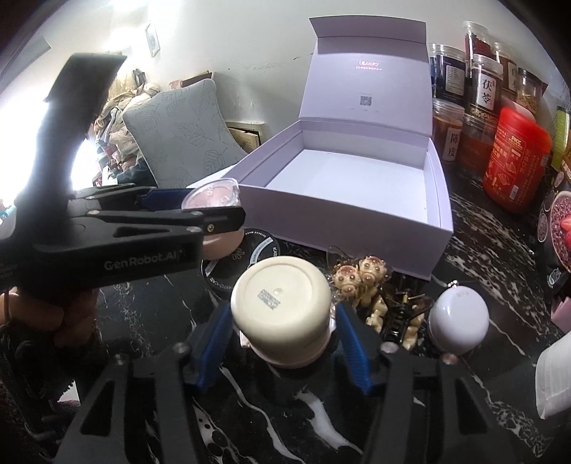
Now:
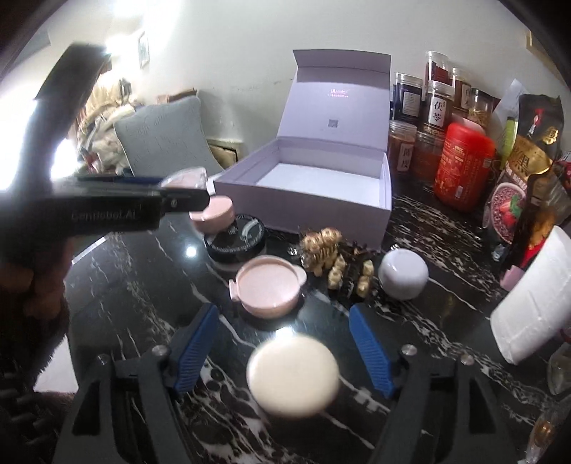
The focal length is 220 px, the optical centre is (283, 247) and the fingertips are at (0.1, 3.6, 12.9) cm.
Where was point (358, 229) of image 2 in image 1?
[406, 251]
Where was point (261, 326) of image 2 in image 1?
[273, 387]
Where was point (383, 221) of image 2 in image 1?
[440, 244]
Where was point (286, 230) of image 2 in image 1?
[311, 246]
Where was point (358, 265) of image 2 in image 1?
[407, 318]
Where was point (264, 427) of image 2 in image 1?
out of view
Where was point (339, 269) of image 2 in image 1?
[379, 315]
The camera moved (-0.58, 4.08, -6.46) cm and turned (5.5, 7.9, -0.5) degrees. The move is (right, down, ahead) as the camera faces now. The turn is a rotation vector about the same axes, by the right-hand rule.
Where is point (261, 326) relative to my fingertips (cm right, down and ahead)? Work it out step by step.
Same point in image 1: (273, 387)
Lens distortion: too large to triangulate
Estimated depth ~ 18.4 cm
Right of the camera ~ -2.0 cm
Down from the camera ~ 7.0 cm
From the fingertips = (right, down, depth) - fingertips = (-2.0, 7.0, 18.4) - (0.1, 3.6, 12.9) = (-2.1, 3.4, 5.5) cm
Between the fingers? no
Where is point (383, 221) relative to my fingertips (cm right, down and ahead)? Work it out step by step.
Same point in image 1: (440, 244)
Lens distortion: significant, but it mostly cancels in the depth
With the camera's turn undone = (440, 244) rotated by (-5.5, -7.9, 0.5) degrees = (398, 266)
Parallax in y = 266 - 221 = 45 px
Pixels from centre = 266 - 247 = 19 px
Depth = (focal length * move down - pixels from centre * move ahead) / parallax = (220 * 4.08 - 19 * (-6.46)) / 45 = (897.6 - (-122.74)) / 45 = 1020.34 / 45 = 22.7 cm
Right of the camera ~ 11.1 cm
Down from the camera ~ -2.9 cm
From the fingertips = (right, down, depth) - fingertips = (11.1, -2.9, 22.7) - (0.1, 3.6, 12.9) = (11.0, -6.5, 9.8) cm
Between the fingers? no
